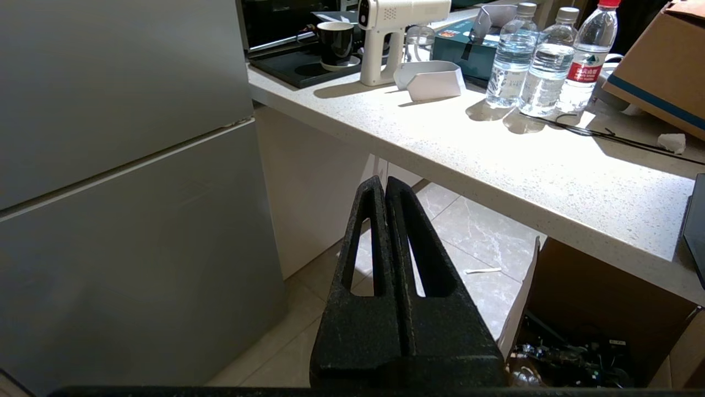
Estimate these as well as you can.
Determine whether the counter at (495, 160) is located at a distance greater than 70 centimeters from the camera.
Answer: no
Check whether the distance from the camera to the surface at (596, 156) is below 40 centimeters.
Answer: no
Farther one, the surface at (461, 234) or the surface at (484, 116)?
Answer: Of the two, the surface at (461, 234) and the surface at (484, 116), the farther is the surface at (461, 234).
